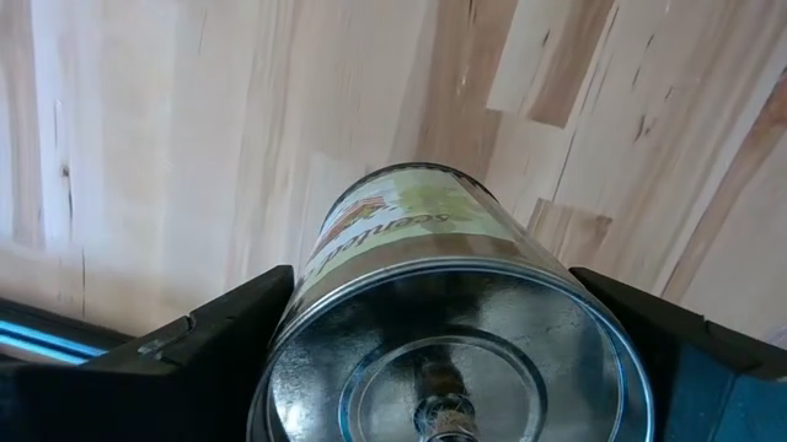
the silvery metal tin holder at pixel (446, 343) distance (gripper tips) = 3.3 centimeters
